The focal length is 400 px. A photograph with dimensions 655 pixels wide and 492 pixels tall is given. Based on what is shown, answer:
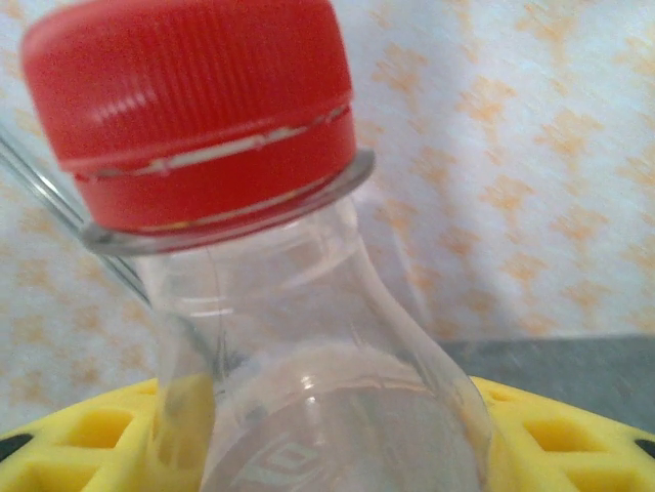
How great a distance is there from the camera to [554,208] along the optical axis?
0.472 meters

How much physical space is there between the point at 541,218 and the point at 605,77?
6.73 inches

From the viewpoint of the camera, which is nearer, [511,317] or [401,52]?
[401,52]

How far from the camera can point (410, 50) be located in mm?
400

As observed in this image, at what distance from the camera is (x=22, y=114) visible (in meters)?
0.611

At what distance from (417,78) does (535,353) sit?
45.3 cm

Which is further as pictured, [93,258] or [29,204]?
[93,258]

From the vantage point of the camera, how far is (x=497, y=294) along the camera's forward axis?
59.1 centimetres

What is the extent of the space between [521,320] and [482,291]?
3.30 inches

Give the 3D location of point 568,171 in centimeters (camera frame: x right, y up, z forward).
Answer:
(26.1, 7.8, 43.8)

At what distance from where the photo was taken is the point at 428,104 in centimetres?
43.1

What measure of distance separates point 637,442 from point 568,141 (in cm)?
42.9

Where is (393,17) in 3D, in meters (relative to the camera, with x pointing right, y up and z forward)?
(0.060, 0.217, 0.384)

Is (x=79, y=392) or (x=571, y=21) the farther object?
(x=79, y=392)

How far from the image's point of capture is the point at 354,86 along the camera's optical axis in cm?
44.1

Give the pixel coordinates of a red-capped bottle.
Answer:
[257,309]

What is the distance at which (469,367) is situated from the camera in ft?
2.110

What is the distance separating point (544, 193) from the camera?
46.2 centimetres
